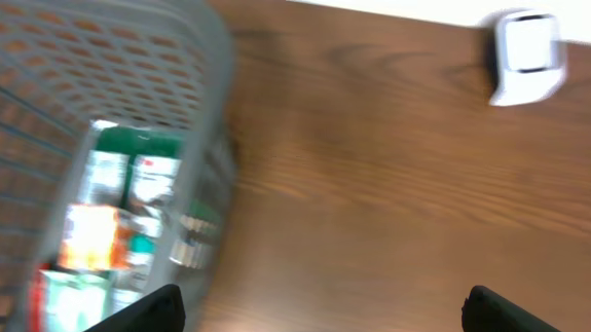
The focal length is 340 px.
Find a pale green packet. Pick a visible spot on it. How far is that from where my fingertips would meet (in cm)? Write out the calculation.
Where the fingertips would meet: at (317, 303), depth: about 9.5 cm
Pale green packet: at (77, 302), depth: about 40.2 cm
Ahead = object depth - fingertip depth = 40.2 - 9.5 = 30.7 cm
Right of the fingertips: about -29.5 cm
Down from the fingertips: about 10.9 cm
Straight-line distance = sqrt(ahead^2 + right^2 + down^2) = sqrt(30.7^2 + (-29.5)^2 + 10.9^2) = 43.9 cm
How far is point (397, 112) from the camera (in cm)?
55.1
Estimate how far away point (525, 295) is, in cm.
49.0
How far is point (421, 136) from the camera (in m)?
0.54
